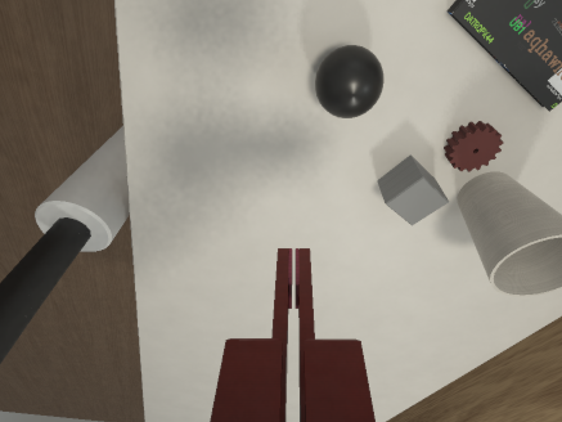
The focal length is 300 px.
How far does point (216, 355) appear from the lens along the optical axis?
662 mm

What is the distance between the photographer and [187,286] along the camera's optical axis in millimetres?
497

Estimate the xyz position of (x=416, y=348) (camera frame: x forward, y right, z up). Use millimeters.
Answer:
(604, 278, -281)

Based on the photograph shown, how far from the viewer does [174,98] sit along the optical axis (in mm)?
293

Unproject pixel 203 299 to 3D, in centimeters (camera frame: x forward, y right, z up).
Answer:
(51.9, -13.1, -15.1)

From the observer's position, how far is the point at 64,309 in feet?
6.498

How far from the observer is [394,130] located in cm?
30.1

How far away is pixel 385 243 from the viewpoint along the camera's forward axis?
1.345ft

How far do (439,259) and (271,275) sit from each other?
250 millimetres

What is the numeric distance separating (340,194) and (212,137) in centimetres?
16.1

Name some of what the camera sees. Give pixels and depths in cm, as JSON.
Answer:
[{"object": "gear", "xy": [472, 146], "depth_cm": 29.0}, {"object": "cup", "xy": [518, 225], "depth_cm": 25.7}, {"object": "block", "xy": [412, 191], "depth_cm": 29.5}, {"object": "ball", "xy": [349, 81], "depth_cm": 22.0}]

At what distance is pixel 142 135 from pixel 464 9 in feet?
1.032

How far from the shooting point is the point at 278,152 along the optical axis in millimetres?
325

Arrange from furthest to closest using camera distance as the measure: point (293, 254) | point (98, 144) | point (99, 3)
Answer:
point (98, 144), point (99, 3), point (293, 254)

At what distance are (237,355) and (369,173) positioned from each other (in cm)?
29.8

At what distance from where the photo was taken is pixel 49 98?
1061 millimetres

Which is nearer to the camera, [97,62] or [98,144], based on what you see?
[97,62]

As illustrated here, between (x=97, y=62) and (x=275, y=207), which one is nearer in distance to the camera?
(x=275, y=207)
